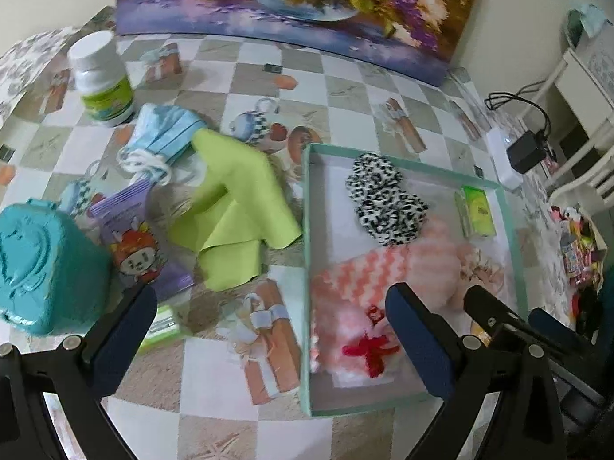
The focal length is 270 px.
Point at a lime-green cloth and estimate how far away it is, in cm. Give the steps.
Position in the image: (239, 207)
Opposite edges: (174, 242), (272, 169)
Span in pixels = √((272 − 174)² + (242 − 169)²) = 122 px
Real span ≈ 11.0 cm
Depth = focal length × real span ÷ span in pixels = 270 × 11.0 ÷ 122 = 24.3 cm
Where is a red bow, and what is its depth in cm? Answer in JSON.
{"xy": [372, 349], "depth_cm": 18.0}
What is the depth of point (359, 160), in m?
0.25
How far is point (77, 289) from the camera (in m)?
0.14
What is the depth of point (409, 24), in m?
0.33
